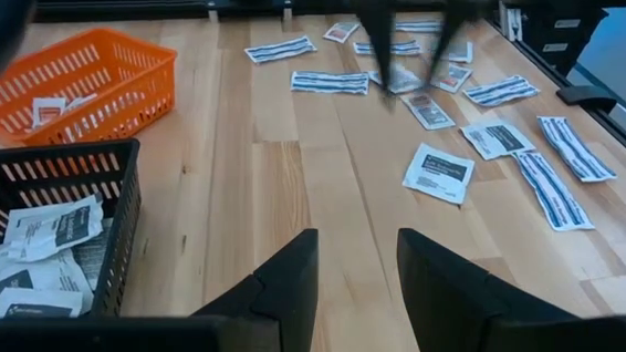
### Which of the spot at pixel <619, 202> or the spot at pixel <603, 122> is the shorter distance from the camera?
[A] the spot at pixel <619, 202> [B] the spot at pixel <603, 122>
A

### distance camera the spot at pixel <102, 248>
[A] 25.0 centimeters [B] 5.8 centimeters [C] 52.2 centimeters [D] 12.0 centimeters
A

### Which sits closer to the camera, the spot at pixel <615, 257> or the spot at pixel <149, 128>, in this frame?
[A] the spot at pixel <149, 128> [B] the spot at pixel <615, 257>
B

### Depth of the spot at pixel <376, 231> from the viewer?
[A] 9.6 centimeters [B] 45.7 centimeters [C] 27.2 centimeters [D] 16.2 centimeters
C

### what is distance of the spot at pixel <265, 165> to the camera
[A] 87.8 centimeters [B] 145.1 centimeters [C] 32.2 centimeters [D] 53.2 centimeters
C

